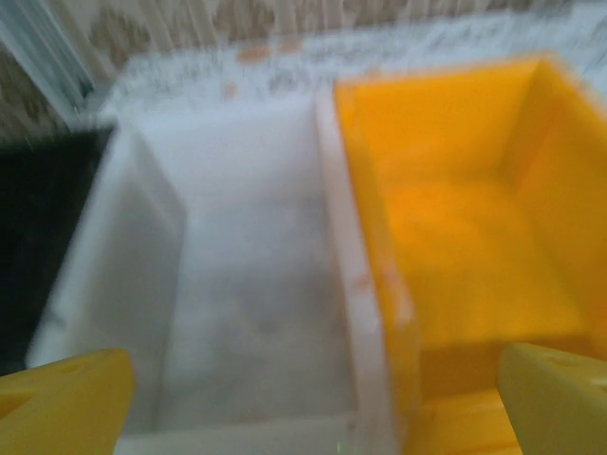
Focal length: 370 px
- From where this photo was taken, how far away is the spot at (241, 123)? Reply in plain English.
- I'd estimate 0.212 metres.
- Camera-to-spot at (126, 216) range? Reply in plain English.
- Estimated at 0.188 metres.
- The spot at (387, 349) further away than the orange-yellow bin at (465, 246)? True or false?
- False.
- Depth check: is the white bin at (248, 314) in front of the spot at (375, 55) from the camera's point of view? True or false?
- True.
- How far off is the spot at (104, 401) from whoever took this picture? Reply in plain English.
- Close to 0.083 metres.
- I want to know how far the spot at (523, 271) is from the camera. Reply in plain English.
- That's 0.204 metres.
